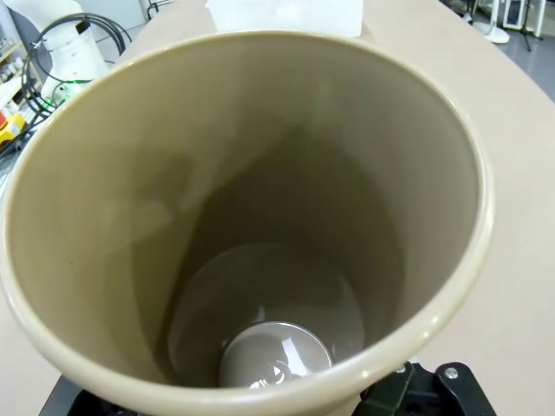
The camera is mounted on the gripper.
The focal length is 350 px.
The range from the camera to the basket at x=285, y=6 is 0.39 m.
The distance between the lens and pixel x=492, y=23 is 2.09 m.
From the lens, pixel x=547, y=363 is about 0.15 m away.
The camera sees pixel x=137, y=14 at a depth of 3.22 m.
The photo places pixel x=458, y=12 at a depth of 2.13 m.
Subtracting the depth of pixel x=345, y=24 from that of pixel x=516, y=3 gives 1.68 m.
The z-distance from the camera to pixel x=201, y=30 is 0.55 m.
